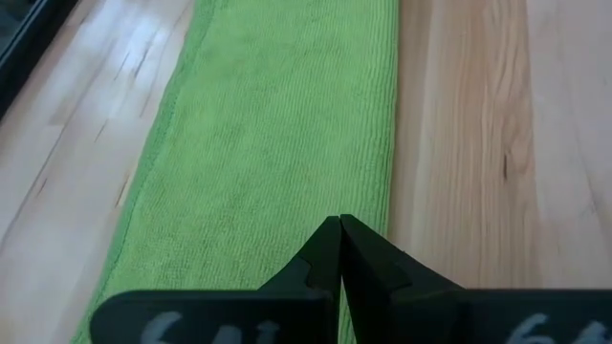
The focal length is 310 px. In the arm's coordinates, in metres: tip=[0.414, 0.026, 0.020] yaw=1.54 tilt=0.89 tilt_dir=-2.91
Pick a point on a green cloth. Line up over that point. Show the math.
Green cloth: pixel (266, 157)
Spot straight below the gripper: (351, 247)
Error right in the picture ≈ -0.041 m
Error up in the picture ≈ 0.050 m
Picture right, in the arm's axes = (cos(yaw), sin(yaw)) = (cos(1.54), sin(1.54)) = (0.031, 1.000)
Picture up, in the arm's axes = (-sin(yaw), cos(yaw)) = (-1.000, 0.031)
Move = error right * picture right + error up * picture up = -0.041 * (0.031, 1.000) + 0.050 * (-1.000, 0.031) = (-0.051, -0.039) m
Goal = tip + move = (0.414, 0.026) + (-0.051, -0.039) = (0.363, -0.013) m
Distance to move = sqrt((-0.051)^2 + (-0.039)^2) = 0.064 m
Lined up to begin with (within 0.02 m)? 0.064 >= 0.02, so no
